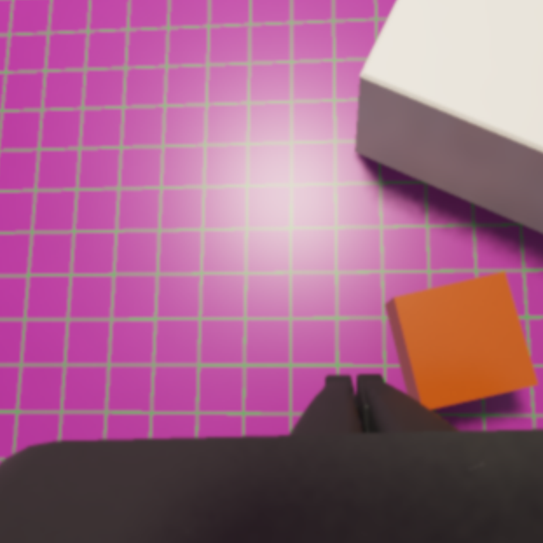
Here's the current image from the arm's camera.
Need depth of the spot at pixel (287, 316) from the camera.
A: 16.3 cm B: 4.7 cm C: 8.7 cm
A
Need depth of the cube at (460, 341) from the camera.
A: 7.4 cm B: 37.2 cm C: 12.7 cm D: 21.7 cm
C
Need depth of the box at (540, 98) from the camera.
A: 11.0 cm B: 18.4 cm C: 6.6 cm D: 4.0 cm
A
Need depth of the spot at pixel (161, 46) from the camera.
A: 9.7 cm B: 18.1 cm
B
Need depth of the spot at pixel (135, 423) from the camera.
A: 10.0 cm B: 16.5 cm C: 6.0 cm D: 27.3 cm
B
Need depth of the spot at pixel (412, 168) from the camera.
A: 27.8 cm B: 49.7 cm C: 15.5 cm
C
